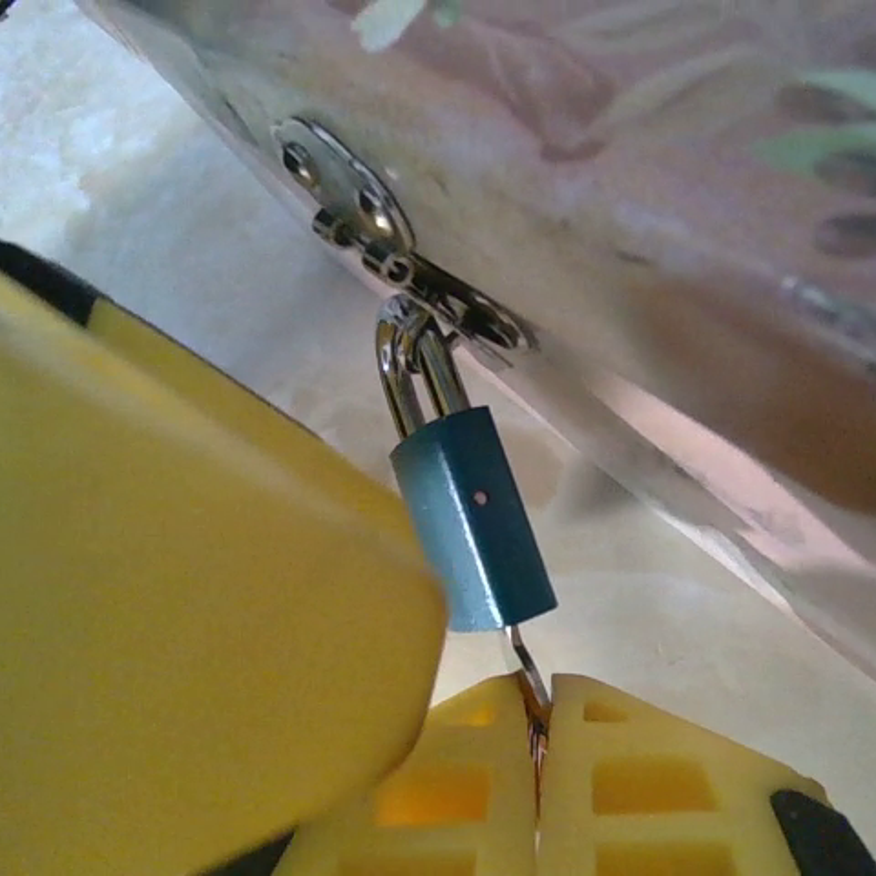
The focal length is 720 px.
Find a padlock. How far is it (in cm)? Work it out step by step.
Pixel: (458, 488)
Endpoints: (398, 481), (500, 445)
Apparent span = √((500 - 398)² + (481 - 445)²) = 108 px
True span ≈ 1.3 cm
Distance from the camera = focal length × true span / apparent span = 720 × 1.3 / 108 = 8.7 cm
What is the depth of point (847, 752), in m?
0.10
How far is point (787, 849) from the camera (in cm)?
5.6
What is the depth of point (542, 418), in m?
0.14
